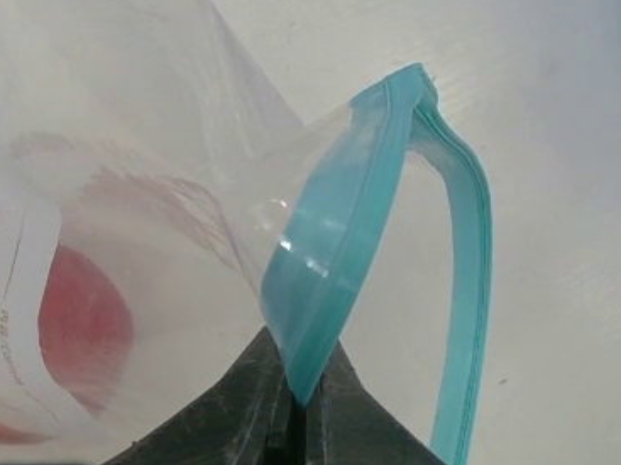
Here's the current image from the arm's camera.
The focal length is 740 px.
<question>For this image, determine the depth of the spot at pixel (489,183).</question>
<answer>0.393 m</answer>
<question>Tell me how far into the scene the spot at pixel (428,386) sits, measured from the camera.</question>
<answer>0.364 m</answer>
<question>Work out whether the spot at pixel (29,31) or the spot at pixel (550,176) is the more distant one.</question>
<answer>The spot at pixel (550,176)</answer>
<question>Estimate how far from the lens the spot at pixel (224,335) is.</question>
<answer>0.338 m</answer>
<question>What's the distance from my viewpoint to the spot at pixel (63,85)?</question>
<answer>0.329 m</answer>
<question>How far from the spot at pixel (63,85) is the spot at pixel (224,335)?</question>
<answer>0.133 m</answer>
